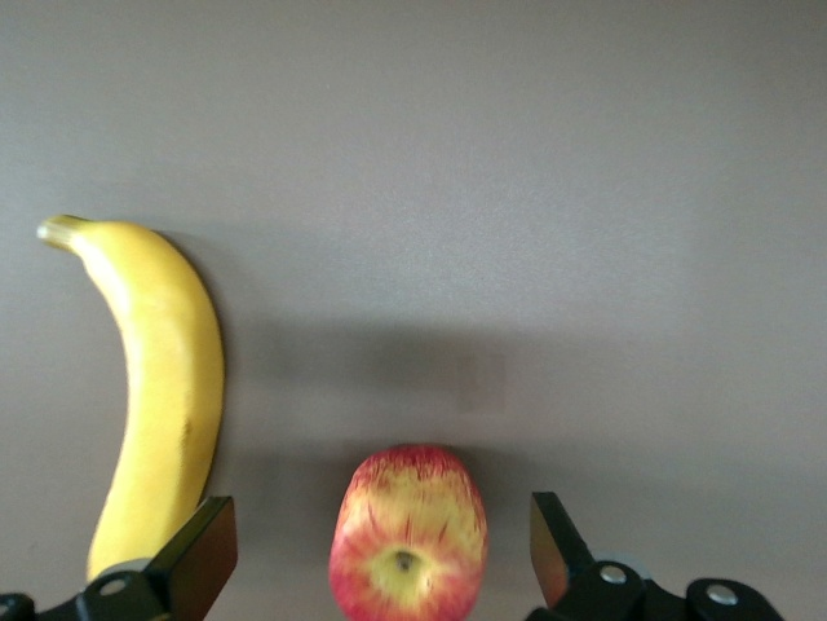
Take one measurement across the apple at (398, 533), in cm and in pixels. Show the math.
Physical size: about 6.2 cm
Edges: (335, 533), (487, 533)
Apparent size = 487 - 335 = 152 px
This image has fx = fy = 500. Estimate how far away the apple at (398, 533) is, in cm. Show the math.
Distance from the camera = focal length * physical size / apparent size = 500 * 6.2 / 152 = 20.4 cm
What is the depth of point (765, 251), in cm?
23.5
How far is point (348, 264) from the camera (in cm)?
24.7
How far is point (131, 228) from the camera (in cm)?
23.5
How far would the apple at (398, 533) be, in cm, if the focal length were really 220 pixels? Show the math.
Distance from the camera = focal length * physical size / apparent size = 220 * 6.2 / 152 = 9.0 cm
